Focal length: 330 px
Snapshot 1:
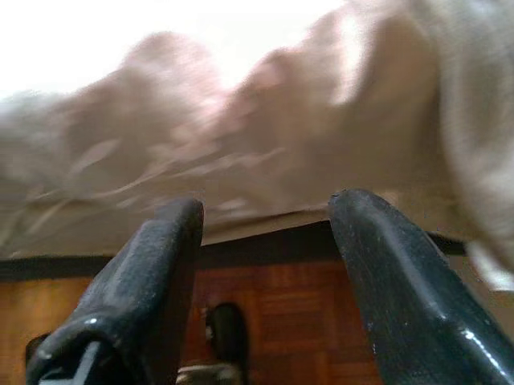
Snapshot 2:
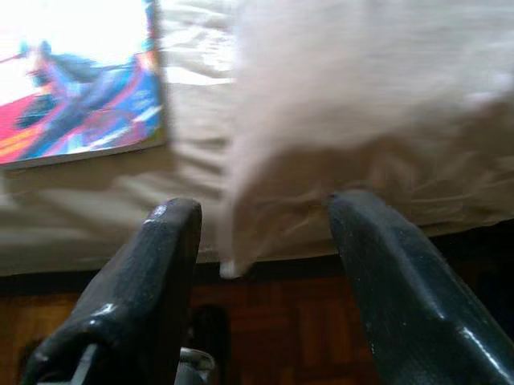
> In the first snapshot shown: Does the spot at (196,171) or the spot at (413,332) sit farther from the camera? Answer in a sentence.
The farther one is the spot at (196,171).
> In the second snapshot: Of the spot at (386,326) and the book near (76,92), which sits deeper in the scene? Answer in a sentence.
The book near (76,92) is the more distant one.
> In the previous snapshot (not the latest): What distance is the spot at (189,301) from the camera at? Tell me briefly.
Looks like 0.080 m.
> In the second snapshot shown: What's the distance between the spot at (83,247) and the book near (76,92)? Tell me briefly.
Close to 0.141 m.
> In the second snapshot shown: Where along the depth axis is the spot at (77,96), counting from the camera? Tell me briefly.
Roughly 0.272 m from the viewpoint.
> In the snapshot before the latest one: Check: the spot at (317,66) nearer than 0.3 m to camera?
yes
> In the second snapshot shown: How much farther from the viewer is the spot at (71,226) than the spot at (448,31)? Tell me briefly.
Roughly 0.127 m.
